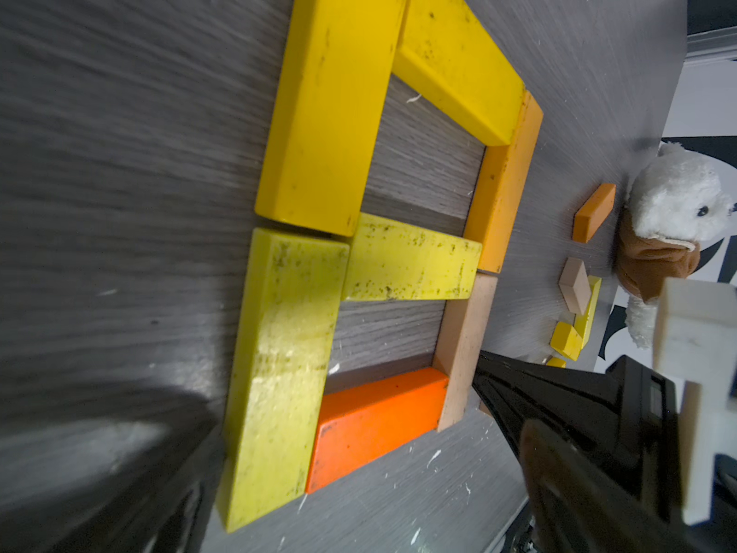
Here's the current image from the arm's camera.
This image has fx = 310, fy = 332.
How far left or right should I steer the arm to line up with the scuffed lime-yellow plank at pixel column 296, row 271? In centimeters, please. 2.0 cm to the left
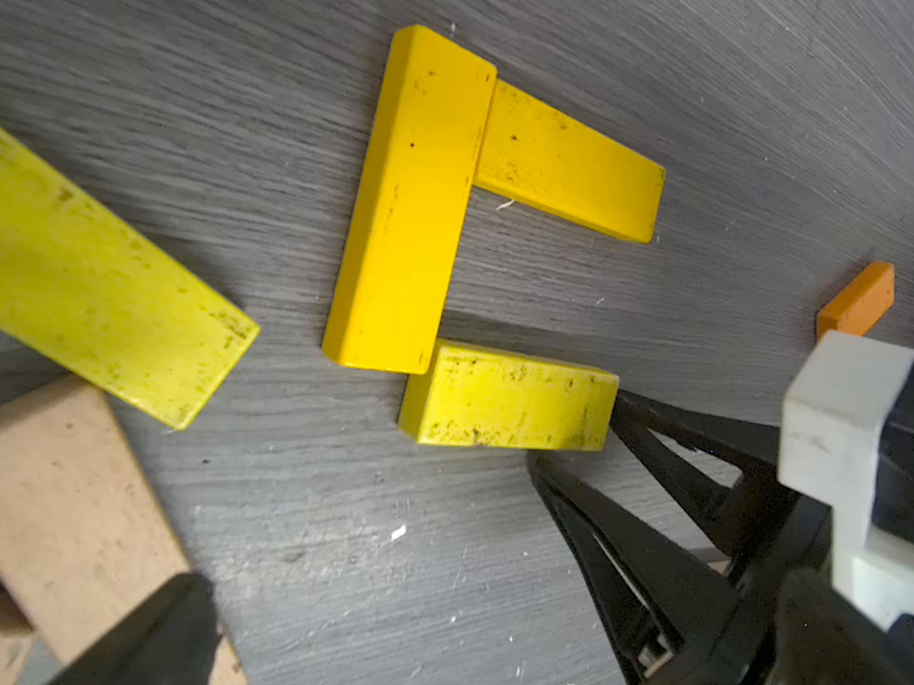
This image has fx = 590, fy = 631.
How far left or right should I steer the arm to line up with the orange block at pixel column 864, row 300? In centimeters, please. 25.1 cm to the right
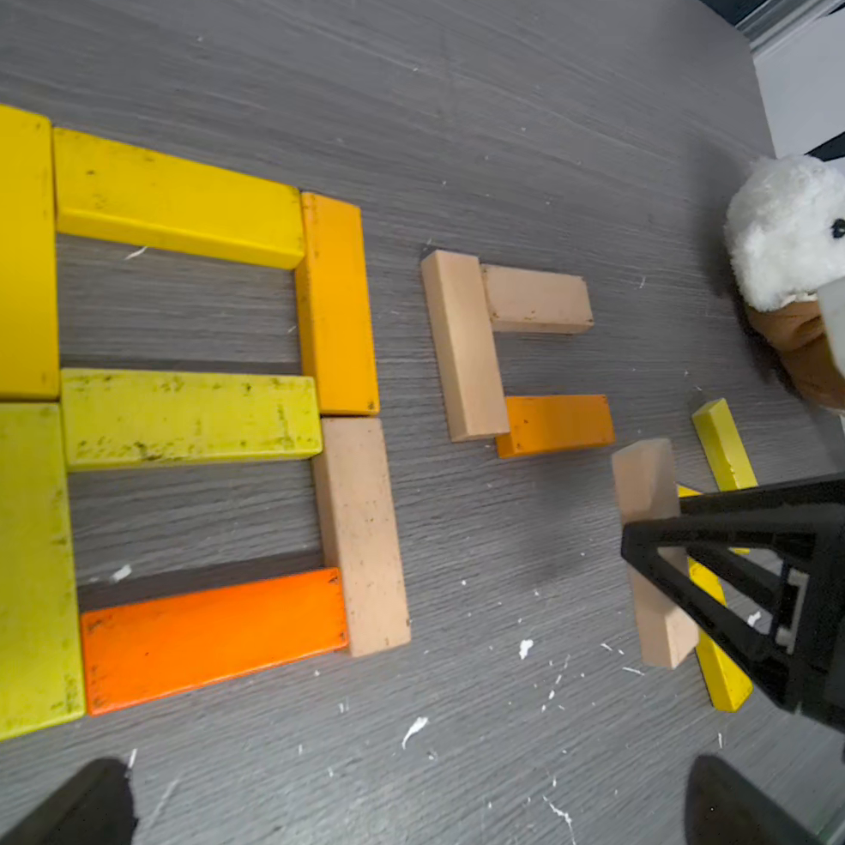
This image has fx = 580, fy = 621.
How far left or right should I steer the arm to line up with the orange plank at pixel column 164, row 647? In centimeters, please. 7.3 cm to the left
